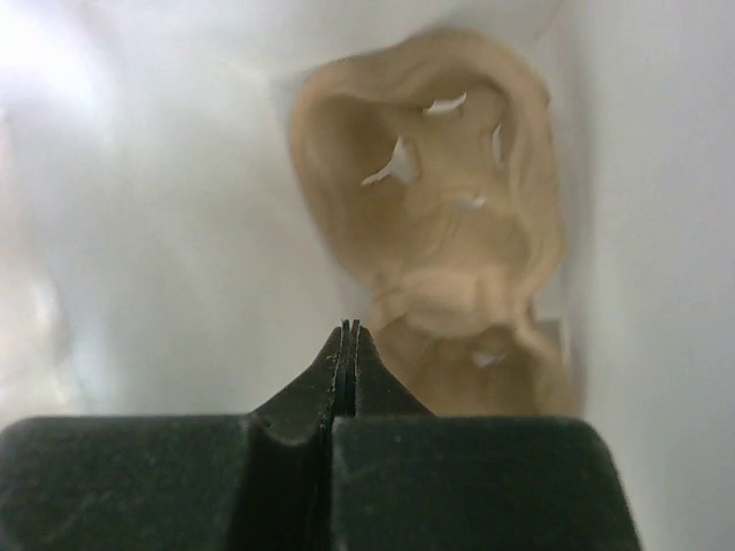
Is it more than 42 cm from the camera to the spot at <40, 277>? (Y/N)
N
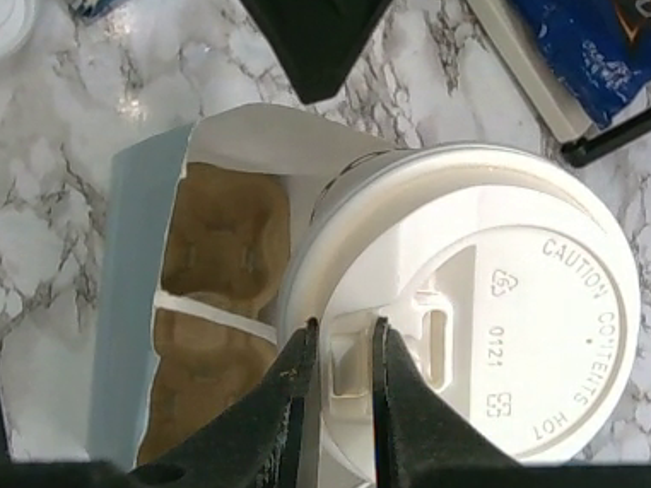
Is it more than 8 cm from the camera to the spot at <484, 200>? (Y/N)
Y
